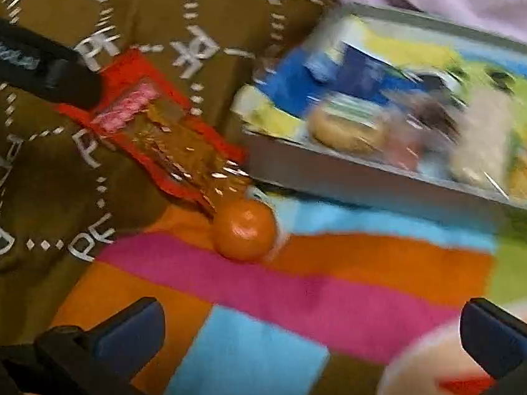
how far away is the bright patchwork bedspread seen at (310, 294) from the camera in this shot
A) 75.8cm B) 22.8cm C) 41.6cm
B)
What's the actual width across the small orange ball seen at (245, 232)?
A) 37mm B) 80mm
A)
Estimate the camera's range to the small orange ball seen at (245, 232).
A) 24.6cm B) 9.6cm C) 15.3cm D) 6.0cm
A)
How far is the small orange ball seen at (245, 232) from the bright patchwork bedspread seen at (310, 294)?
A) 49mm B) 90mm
A)
